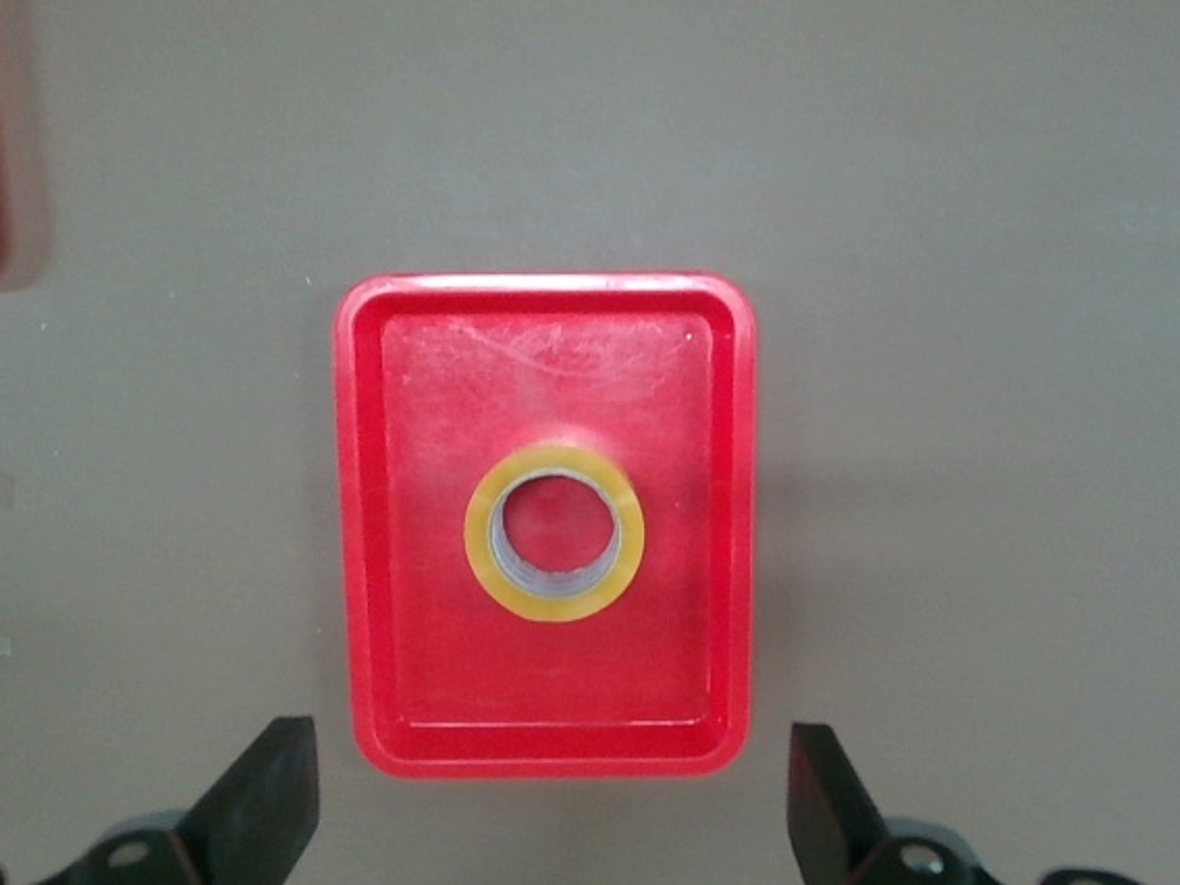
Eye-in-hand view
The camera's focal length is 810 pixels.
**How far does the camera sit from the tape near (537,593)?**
Its depth is about 502 mm.

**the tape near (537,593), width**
It's about 109 mm across.

